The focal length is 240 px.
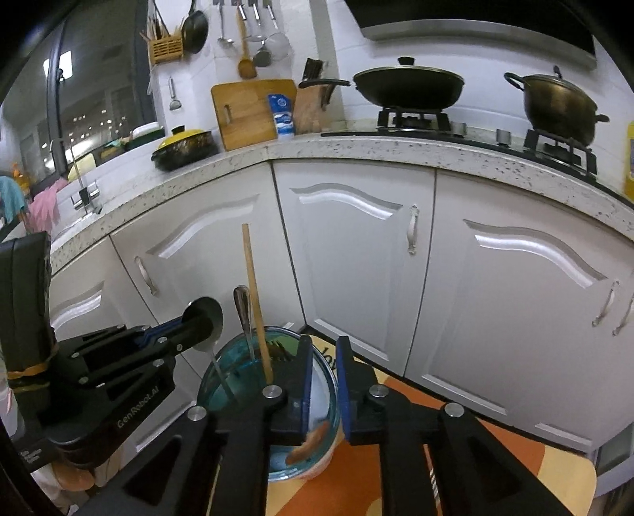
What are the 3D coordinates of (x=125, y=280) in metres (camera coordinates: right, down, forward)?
(-0.439, -0.003, 0.426)

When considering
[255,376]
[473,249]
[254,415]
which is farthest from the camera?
[473,249]

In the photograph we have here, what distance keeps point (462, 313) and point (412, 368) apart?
307 mm

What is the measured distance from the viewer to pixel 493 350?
45.2cm

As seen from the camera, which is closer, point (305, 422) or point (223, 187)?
point (305, 422)

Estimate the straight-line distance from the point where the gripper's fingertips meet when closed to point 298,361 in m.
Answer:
0.032

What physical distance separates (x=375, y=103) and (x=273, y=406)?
0.757 metres

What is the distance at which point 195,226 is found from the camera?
52.7 cm

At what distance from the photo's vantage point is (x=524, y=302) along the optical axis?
34.9 centimetres

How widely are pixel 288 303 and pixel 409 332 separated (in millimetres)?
454

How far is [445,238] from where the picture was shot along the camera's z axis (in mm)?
423

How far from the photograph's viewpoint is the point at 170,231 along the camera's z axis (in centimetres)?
48.0

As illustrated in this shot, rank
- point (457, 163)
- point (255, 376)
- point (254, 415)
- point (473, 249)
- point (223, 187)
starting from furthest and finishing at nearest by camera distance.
point (223, 187) → point (473, 249) → point (457, 163) → point (255, 376) → point (254, 415)

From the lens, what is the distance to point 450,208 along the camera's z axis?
38.2 centimetres

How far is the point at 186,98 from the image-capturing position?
0.726m

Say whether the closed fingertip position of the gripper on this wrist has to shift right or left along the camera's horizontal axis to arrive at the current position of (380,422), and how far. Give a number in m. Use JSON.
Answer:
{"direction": "right", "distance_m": 0.019}

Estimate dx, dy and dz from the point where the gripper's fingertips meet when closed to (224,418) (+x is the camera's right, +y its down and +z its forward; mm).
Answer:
(-32, 7, -64)

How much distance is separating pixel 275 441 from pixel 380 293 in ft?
1.928

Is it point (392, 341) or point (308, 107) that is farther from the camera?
point (308, 107)

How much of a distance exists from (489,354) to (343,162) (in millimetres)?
558

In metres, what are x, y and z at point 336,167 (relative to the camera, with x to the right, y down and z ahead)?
(0.038, -0.253, 0.497)

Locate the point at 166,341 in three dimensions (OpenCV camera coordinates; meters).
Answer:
(-0.098, 0.038, 0.131)

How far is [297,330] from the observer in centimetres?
99.6

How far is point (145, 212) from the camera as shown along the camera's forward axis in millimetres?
414

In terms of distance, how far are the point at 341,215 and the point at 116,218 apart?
510 mm

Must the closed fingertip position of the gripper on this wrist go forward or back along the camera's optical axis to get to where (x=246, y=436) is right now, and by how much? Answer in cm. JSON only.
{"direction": "back", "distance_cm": 7.1}
